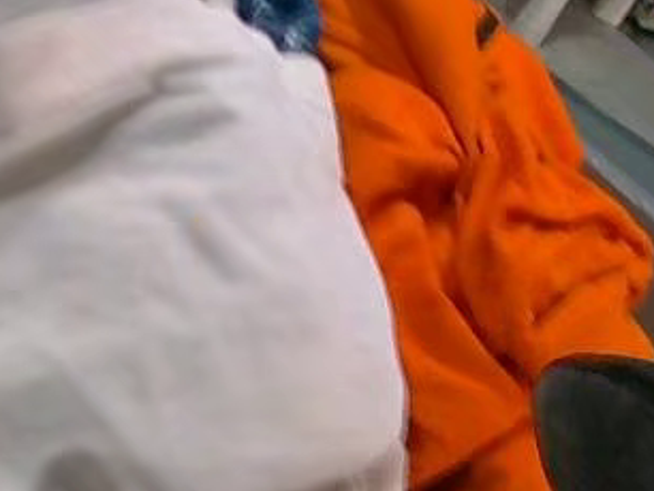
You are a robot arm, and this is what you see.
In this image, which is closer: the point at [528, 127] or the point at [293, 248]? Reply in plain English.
Pretty sure it's the point at [293, 248].

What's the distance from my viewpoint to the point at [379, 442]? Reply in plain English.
About 0.164m from the camera.

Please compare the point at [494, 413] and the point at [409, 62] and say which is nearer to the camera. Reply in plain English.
The closer one is the point at [494, 413].

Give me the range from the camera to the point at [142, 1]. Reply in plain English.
0.181m or so.

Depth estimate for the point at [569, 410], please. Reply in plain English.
Roughly 0.102m from the viewpoint.

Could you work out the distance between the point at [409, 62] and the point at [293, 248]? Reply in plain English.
Approximately 0.109m.

